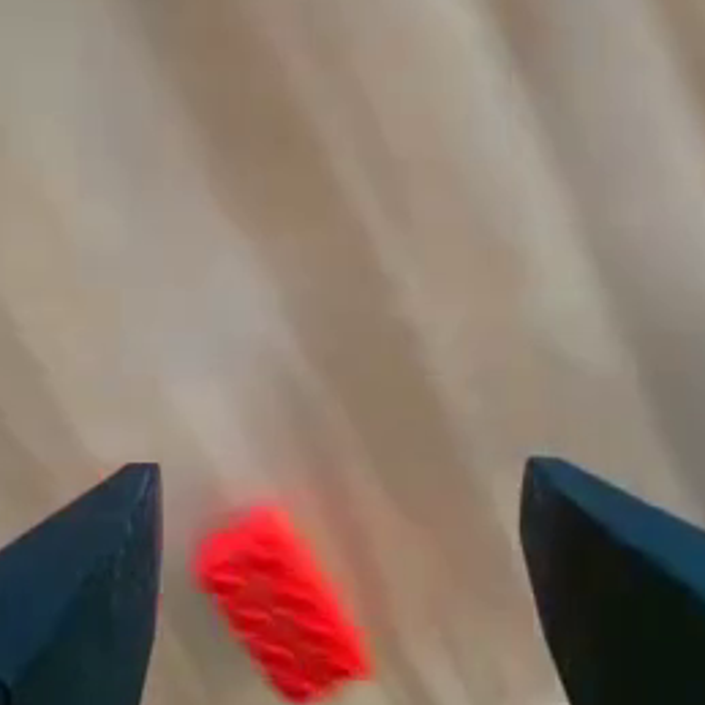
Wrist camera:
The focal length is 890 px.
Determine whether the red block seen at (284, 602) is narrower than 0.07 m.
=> Yes.
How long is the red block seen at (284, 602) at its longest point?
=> Approx. 0.070 m.
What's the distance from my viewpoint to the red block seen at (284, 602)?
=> Approx. 0.291 m.
